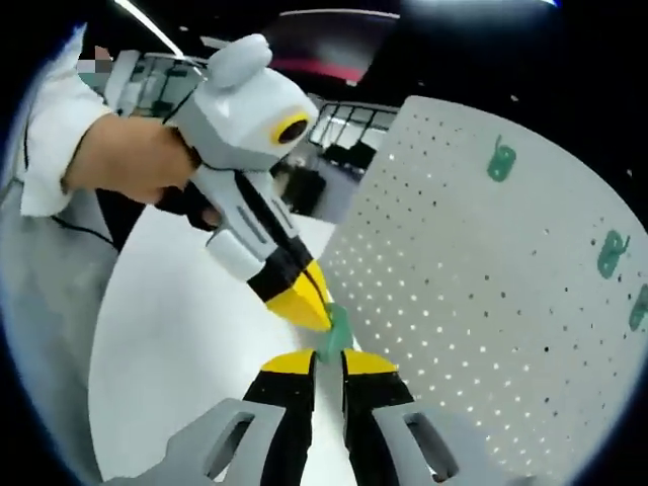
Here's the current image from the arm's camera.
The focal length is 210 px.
<question>Work out how much farther the white table at (x=181, y=344) lies from the camera than pixel (x=284, y=393) does. [mm] Format: JSON</question>
<answer>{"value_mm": 117}</answer>
<question>The pegboard plate at (x=487, y=304) or pixel (x=339, y=252): which one is farther away from the camera? Format: JSON</question>
<answer>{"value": "pixel (x=339, y=252)"}</answer>
<question>Is the distance from the camera to pixel (x=218, y=147) greater than the distance to pixel (x=153, y=221)? Format: JSON</question>
<answer>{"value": false}</answer>
<question>If I'm looking through this camera, how far away is pixel (x=305, y=335) in mm? Format: JSON</question>
<answer>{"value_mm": 283}</answer>
<question>I'd like to know the distance between the white table at (x=181, y=344) and the pegboard plate at (x=487, y=304). [mm] Format: JSON</question>
<answer>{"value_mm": 323}</answer>
<question>depth check: pixel (x=272, y=385) vs pixel (x=465, y=270), which is farther
Format: JSON</question>
<answer>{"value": "pixel (x=465, y=270)"}</answer>
<question>Estimate the real-world distance between pixel (x=465, y=270) and pixel (x=272, y=385). [mm] Format: JSON</question>
<answer>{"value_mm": 208}</answer>
